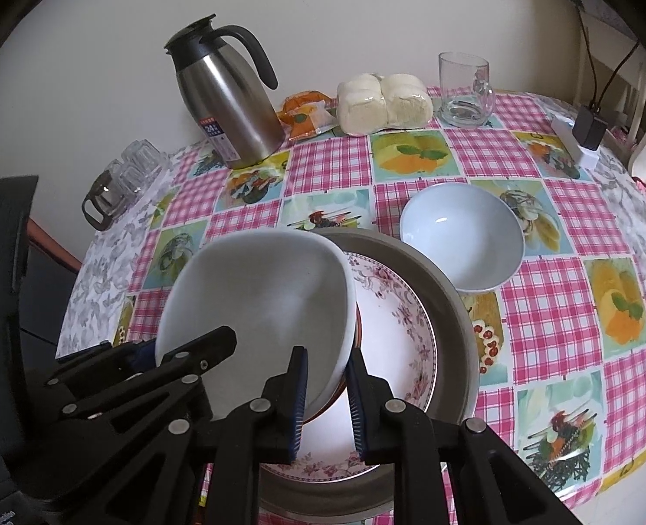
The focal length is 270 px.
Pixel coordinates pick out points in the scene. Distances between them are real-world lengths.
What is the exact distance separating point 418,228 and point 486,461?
0.214 metres

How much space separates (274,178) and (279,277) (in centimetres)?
26.6

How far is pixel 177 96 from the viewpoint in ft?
1.577

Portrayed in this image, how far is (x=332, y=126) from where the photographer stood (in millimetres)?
401

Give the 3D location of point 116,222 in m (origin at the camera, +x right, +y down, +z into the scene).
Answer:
(-0.528, -0.115, 0.528)

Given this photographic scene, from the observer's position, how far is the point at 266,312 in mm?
180

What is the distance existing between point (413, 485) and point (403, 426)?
0.071 feet

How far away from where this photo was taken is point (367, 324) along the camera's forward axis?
8.07 inches

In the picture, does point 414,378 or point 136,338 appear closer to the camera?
point 414,378

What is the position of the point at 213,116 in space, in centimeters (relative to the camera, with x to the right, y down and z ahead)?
(-16.8, -23.2, 34.7)

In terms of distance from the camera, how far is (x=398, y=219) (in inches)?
11.48

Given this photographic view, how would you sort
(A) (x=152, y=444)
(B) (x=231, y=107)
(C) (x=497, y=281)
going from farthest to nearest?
(B) (x=231, y=107) > (C) (x=497, y=281) > (A) (x=152, y=444)

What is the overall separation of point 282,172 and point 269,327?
0.943ft

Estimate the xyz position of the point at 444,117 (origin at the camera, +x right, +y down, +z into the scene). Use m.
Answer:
(0.202, -0.248, 0.368)

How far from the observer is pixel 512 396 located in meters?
0.168

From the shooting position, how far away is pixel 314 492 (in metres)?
0.134

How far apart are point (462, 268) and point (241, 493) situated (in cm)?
24.9

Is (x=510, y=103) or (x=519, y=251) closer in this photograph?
(x=519, y=251)

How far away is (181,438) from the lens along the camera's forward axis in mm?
55

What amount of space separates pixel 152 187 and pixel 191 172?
0.141 metres

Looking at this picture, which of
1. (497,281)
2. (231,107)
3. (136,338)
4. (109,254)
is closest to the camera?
(497,281)

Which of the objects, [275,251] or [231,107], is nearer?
[275,251]

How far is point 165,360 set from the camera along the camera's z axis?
0.339ft
